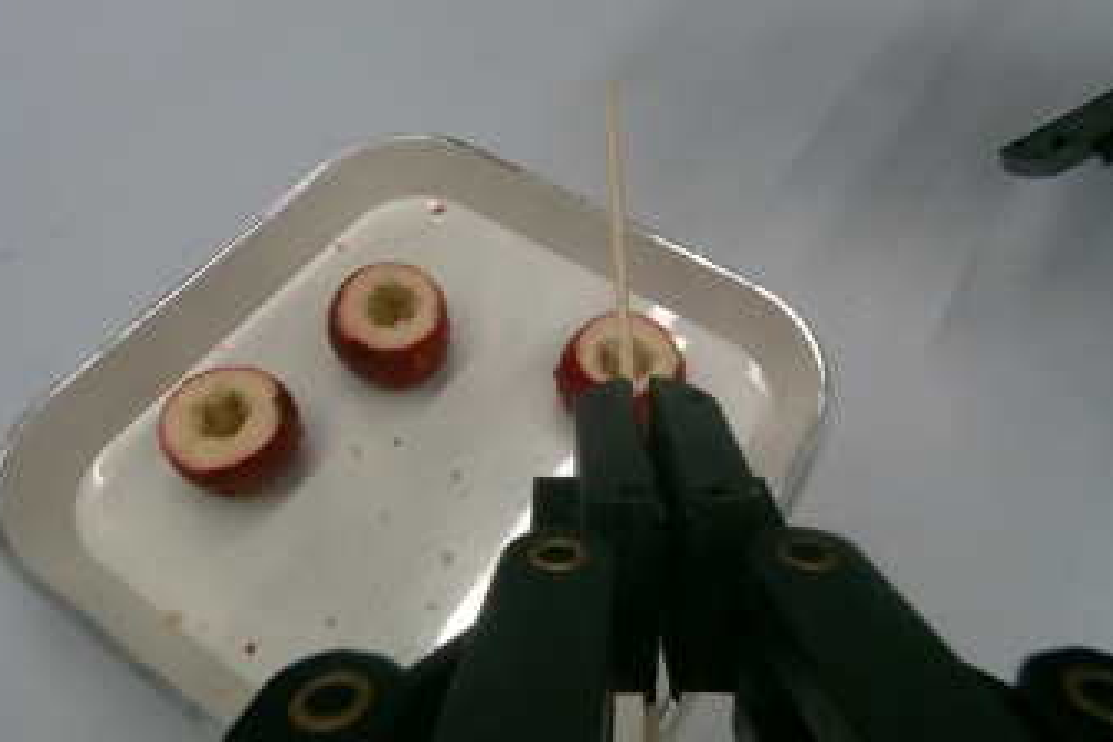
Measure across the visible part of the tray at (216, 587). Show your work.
Actual span: about 15.2 cm
Edge pixels: (99, 639), (609, 215)
Span in the image = sqrt((609 - 99)^2 + (639 - 215)^2) = 663 px
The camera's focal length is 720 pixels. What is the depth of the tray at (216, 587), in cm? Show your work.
Distance = focal length * actual span / span in the image = 720 * 15.2 / 663 = 16.5 cm
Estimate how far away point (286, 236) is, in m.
0.20
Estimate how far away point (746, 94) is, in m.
0.26
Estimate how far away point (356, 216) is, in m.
0.21
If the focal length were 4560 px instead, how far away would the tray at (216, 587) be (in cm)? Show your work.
Distance = focal length * actual span / span in the image = 4560 * 15.2 / 663 = 104.5 cm
